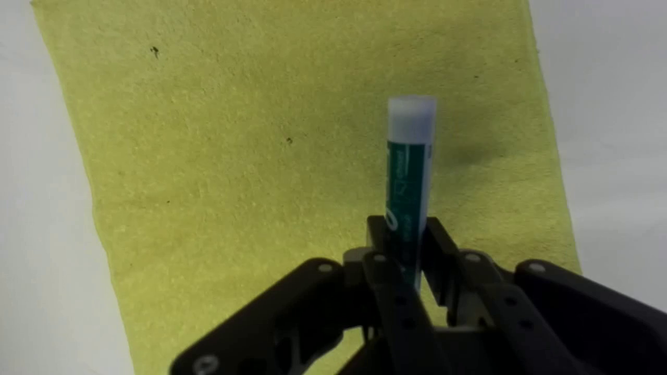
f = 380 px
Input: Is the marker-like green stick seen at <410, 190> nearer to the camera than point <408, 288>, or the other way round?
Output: Point <408, 288>
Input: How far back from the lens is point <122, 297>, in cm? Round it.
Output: 29cm
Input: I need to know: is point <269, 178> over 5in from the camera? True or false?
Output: True
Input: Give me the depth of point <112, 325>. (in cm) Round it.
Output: 29cm
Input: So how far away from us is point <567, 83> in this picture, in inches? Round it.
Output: 9in
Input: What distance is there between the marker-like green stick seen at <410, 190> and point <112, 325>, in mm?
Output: 268mm
